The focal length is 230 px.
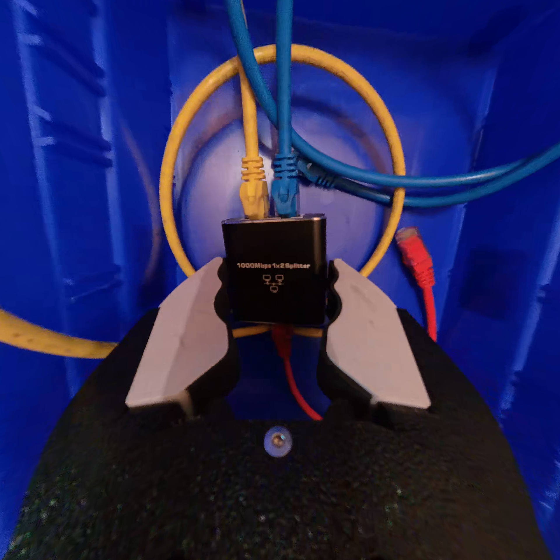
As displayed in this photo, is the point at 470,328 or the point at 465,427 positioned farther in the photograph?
the point at 470,328

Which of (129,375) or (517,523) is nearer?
(517,523)

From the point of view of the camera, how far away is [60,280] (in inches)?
2.86

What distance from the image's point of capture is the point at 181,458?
46 millimetres

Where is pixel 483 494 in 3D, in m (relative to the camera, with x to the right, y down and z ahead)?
(0.039, 0.041, 0.045)

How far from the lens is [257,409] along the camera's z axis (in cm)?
17.8

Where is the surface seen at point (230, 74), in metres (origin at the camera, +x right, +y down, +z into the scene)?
(-0.023, -0.094, 0.107)

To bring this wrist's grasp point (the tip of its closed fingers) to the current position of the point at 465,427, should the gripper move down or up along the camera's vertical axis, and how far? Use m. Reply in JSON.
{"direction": "down", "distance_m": 0.045}

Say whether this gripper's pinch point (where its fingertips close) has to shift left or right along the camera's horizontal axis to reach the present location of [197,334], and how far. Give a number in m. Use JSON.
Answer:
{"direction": "left", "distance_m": 0.027}

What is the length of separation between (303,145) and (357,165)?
4.5 centimetres

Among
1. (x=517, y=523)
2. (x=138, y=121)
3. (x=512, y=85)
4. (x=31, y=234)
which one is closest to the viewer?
(x=517, y=523)

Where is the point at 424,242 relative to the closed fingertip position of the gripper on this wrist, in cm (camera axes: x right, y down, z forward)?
(9.7, -1.4, 1.4)

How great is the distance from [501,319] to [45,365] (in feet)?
0.661

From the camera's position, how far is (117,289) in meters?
0.098

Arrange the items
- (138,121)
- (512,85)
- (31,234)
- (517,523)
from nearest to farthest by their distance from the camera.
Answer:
(517,523) < (31,234) < (138,121) < (512,85)

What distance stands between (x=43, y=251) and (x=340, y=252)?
0.457 feet

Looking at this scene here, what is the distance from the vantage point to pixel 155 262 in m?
0.125

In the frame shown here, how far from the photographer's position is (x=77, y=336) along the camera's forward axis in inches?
3.17

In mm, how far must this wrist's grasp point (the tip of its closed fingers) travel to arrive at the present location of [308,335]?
54

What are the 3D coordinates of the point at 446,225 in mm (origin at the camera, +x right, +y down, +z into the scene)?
(110, -36, 155)

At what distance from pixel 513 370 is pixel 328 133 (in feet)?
0.541

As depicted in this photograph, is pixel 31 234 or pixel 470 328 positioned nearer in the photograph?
pixel 31 234

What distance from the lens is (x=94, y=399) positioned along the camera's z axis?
60mm

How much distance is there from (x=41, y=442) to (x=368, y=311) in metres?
0.112

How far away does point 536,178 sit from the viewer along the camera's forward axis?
4.55 inches

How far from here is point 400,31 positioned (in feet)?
0.416

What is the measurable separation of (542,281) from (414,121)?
108 millimetres
